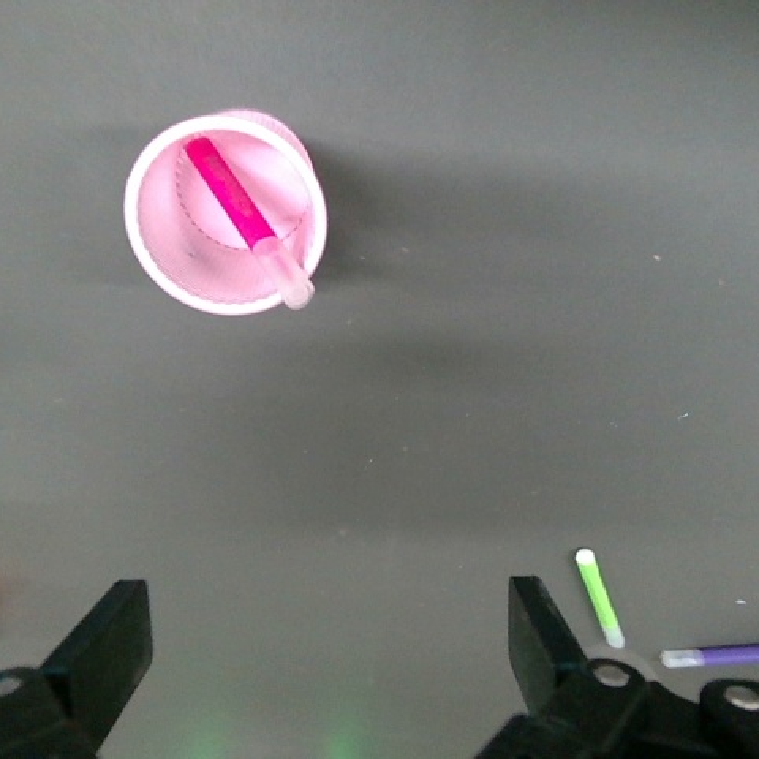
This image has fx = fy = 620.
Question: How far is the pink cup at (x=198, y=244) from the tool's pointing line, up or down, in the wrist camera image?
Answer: A correction of 12.6cm up.

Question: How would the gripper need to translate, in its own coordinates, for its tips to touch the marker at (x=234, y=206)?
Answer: Head 5.8cm left, 14.0cm up and 15.7cm forward.

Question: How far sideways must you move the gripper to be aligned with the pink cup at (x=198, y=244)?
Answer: Should be 8.8cm left.

